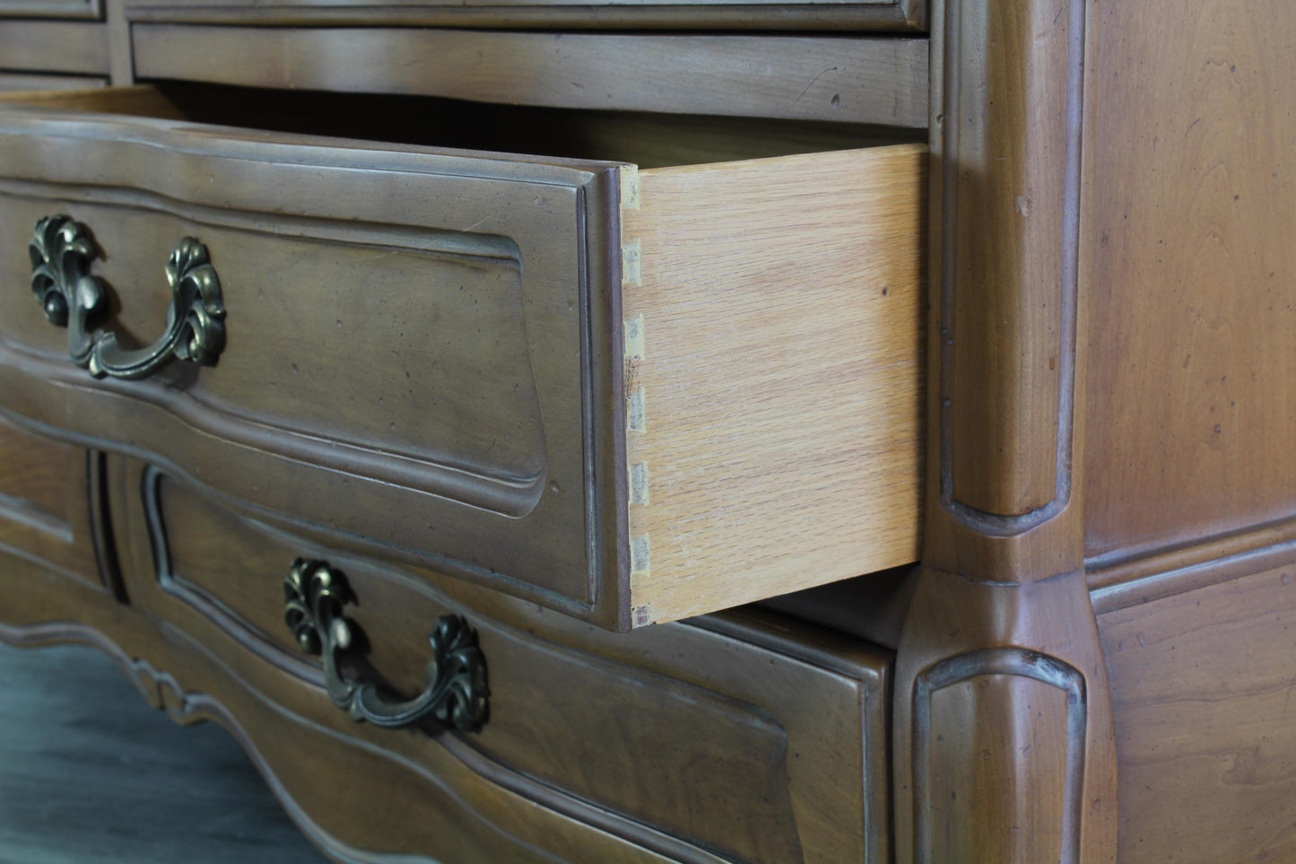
(1) Which of the antique brass hardware at 364,698 and the spot at 786,212 is the camera farther from?
A) the spot at 786,212 B) the antique brass hardware at 364,698
Solution: B
(2) How far is the spot at 1175,653 away from the antique brass hardware at 364,698?
A) 42 mm B) 360 mm C) 175 mm D) 85 mm
Solution: B
(3) Is the spot at 733,562 at a shallower depth than the spot at 501,73?
A) No B) Yes
Solution: B
(4) Could you estimate how far the spot at 1175,653 is from the camera?
A) 812 mm B) 1477 mm C) 246 mm D) 447 mm
Solution: A
(5) Distance of the spot at 733,562 relative to the spot at 501,73?
A) 275 mm B) 151 mm C) 83 mm D) 500 mm
Solution: A
